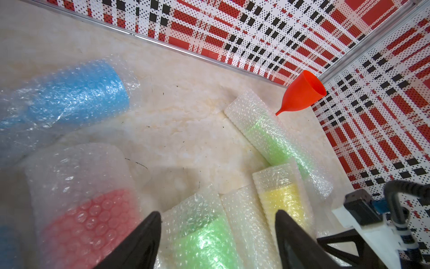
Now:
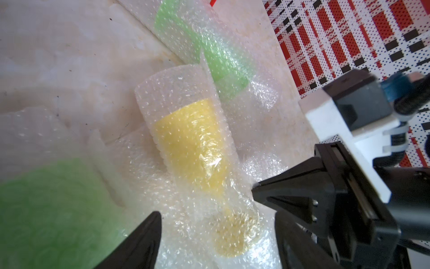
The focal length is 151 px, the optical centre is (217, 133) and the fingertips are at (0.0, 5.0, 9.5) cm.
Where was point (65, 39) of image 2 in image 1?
[205, 139]
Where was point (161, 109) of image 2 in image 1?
[269, 186]
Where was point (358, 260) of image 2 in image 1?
out of view
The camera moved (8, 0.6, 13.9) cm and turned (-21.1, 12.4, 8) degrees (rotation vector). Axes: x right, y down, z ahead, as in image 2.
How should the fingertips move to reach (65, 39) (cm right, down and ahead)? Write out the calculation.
Match in image 1: (205, 139)
Lens distortion: small
Without the rotation = (205, 139) rotated by (21.1, -12.4, -8) degrees = (166, 85)
Parallax in x = 166 − 65 = 101 px
Pixels from centre = 166 − 217 = -51 px
Depth = (focal length × move right − pixels from centre × move ahead) ÷ parallax = (151 × 8 − (-51) × 13.9) ÷ 101 = (1208 − (-708.9)) ÷ 101 = 1916.9 ÷ 101 = 19.0 cm
Right of the camera ≈ -19.1 cm
Down from the camera ≈ -11.1 cm
From the fingertips = (right, down, depth) − fingertips = (-19.1, -11.1, 19.0) − (0.0, 5.0, 9.5) = (-19.1, -16.1, 9.5) cm
Is that point where the fingertips would close? no
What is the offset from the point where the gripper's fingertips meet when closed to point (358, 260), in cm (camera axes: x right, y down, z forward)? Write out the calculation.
Match in image 1: out of view, so can't triangulate
Depth ≈ 11.8 cm
Right of the camera ≈ 11.1 cm
Down from the camera ≈ 9.4 cm
From the fingertips = (right, down, depth) − fingertips = (11.1, 9.4, 11.8) − (0.0, 5.0, 9.5) = (11.1, 4.4, 2.3) cm
Is that point where the fingertips would close? no
